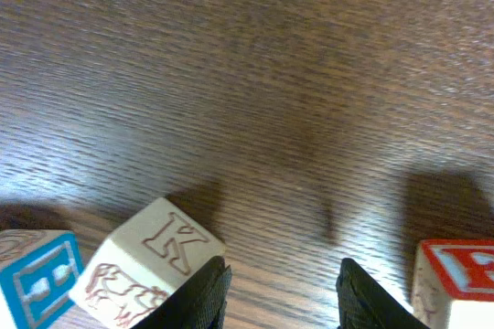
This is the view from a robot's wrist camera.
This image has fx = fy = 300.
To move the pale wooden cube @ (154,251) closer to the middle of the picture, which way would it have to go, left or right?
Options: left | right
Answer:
right
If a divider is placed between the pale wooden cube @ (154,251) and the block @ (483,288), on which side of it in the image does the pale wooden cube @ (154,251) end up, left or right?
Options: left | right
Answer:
left
